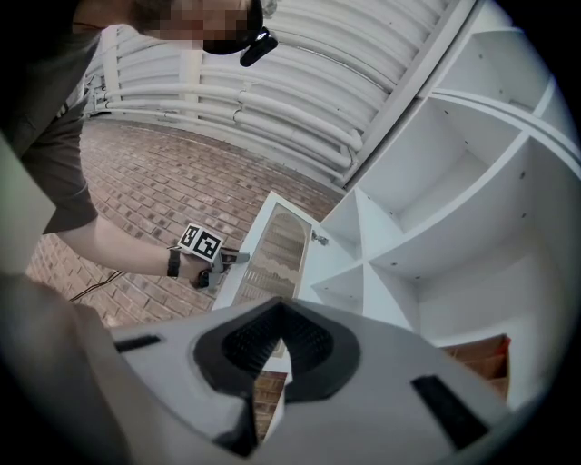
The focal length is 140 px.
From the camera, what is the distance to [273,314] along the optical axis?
0.304ft

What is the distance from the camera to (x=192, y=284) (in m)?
0.307

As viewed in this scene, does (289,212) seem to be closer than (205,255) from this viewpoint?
No

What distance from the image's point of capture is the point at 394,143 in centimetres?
32.0

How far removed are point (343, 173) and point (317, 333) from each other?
1.213m

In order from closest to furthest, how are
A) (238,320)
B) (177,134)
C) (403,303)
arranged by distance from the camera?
1. (238,320)
2. (403,303)
3. (177,134)

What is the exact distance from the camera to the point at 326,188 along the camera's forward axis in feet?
3.851

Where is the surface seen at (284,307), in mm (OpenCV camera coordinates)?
(-2, 58, 96)

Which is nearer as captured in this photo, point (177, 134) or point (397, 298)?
point (397, 298)

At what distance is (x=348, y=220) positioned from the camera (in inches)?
24.14

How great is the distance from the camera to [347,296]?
502 millimetres

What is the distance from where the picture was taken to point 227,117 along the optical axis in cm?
84.3

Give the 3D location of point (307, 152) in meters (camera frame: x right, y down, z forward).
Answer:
(0.167, -0.638, 1.014)

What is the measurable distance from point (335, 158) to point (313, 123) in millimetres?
303

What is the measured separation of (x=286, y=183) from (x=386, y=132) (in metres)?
0.941

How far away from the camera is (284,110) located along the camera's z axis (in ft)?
2.500

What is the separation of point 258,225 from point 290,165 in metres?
0.885

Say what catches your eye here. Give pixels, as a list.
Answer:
- door [271,251]
